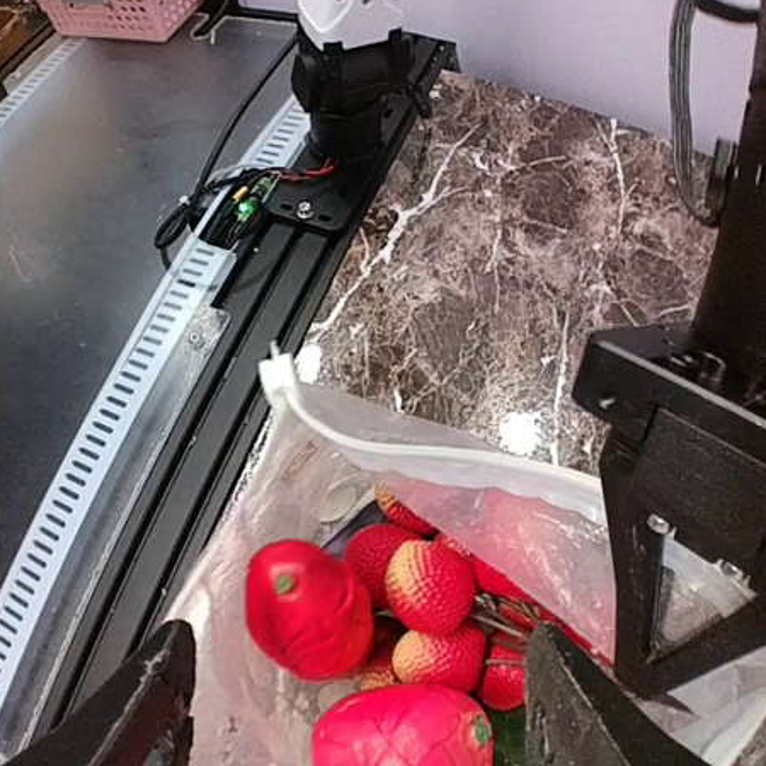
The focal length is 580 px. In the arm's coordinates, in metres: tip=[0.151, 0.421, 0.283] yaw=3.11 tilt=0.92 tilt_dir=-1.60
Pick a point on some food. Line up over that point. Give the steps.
Food: at (308, 605)
Spot straight below the gripper: (361, 643)
Gap right in the image ≈ -0.018 m
Gap up in the image ≈ 0.014 m
Image right, in the arm's axes = (cos(yaw), sin(yaw)) = (cos(3.11), sin(3.11)) = (-1.000, 0.032)
Image up, in the arm's axes = (-sin(yaw), cos(yaw)) = (-0.032, -1.000)
Move = gap right × image right + gap up × image up = -0.018 × (-1.000, 0.032) + 0.014 × (-0.032, -1.000) = (0.018, -0.015) m
Goal = tip + move = (0.151, 0.421) + (0.018, -0.015) = (0.169, 0.406) m
Distance to move = √(0.018² + (-0.015)²) = 0.023 m
Lined up already (within 0.02 m)? 0.023 ≥ 0.02, so no
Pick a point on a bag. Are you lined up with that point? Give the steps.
Bag: at (531, 518)
Spot straight below the gripper: (361, 643)
Gap right in the image ≈ 0.048 m
Gap up in the image ≈ 0.035 m
Image right, in the arm's axes = (cos(yaw), sin(yaw)) = (cos(3.11), sin(3.11)) = (-1.000, 0.032)
Image up, in the arm's axes = (-sin(yaw), cos(yaw)) = (-0.032, -1.000)
Move = gap right × image right + gap up × image up = 0.048 × (-1.000, 0.032) + 0.035 × (-0.032, -1.000) = (-0.049, -0.033) m
Goal = tip + move = (0.151, 0.421) + (-0.049, -0.033) = (0.102, 0.388) m
Distance to move = √((-0.049)² + (-0.033)²) = 0.059 m
Lined up (within 0.02 m)? 0.059 ≥ 0.02, so no
